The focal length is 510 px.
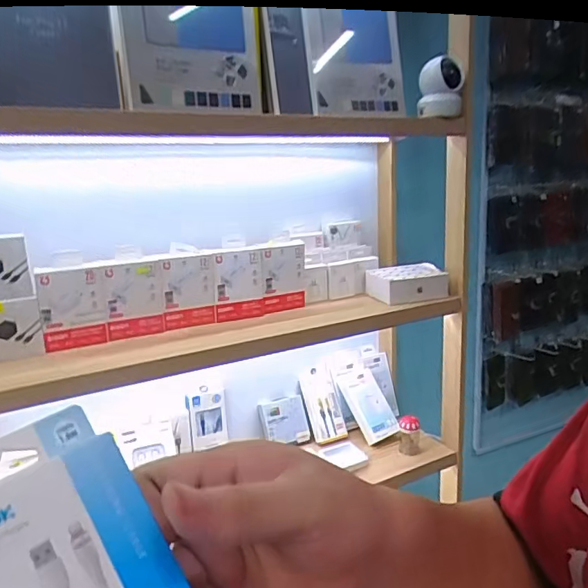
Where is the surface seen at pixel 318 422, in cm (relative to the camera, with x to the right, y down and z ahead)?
(6.1, 31.7, 125.5)

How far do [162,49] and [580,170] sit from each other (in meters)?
1.28

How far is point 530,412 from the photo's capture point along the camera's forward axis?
66.96 inches

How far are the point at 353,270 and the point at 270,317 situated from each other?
0.25 m

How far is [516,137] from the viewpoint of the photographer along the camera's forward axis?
1450mm

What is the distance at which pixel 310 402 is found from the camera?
1.26 meters

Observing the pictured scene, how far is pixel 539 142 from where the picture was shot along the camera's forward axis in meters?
1.47

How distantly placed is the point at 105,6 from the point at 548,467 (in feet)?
3.07

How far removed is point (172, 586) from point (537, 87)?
4.957 ft

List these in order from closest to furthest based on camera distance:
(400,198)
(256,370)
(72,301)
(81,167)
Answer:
(72,301), (81,167), (256,370), (400,198)

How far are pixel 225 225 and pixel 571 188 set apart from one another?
103.5 cm

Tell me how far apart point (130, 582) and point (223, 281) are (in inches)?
32.14

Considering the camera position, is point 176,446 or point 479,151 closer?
point 176,446

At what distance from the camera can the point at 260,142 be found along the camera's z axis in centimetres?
107.5

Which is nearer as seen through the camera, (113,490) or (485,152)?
(113,490)

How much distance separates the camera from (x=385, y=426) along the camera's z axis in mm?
1229

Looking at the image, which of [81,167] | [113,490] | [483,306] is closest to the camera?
[113,490]

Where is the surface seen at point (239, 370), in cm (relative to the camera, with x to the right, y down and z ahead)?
(-12.3, 17.3, 115.0)

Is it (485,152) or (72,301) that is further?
(485,152)

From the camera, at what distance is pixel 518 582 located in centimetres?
35.1

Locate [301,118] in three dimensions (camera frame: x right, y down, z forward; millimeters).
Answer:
(14, -307, 889)

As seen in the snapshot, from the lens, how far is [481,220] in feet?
4.82

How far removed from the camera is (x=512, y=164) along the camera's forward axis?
1.47 metres
